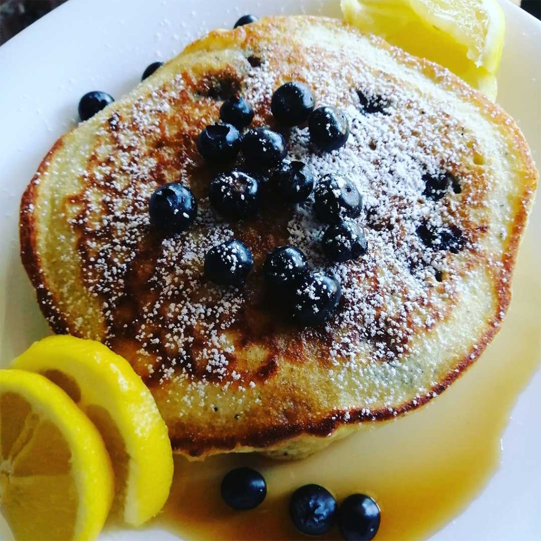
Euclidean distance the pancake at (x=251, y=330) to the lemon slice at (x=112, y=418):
0.05 m
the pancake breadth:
0.15 m
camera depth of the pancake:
0.24 m
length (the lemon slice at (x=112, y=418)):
0.05 m
